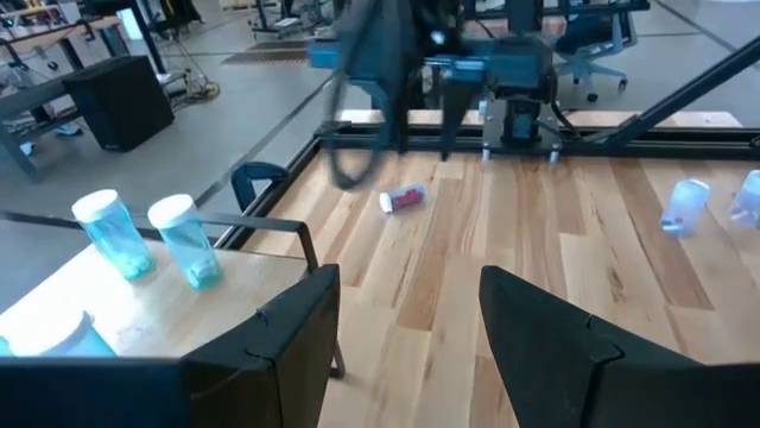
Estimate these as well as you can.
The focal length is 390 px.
Q: The small bottle near (172,213) — how wide is it in reality? Report lengths in centimetres. Number only.
A: 2.3
Q: Report the longest visible dimension of the small bottle near (172,213). Report lengths in centimetres. Number only.
A: 6.6
Q: Quick one: depth of the small bottle near (172,213)? Report lengths in centimetres. Number only.
A: 23.2
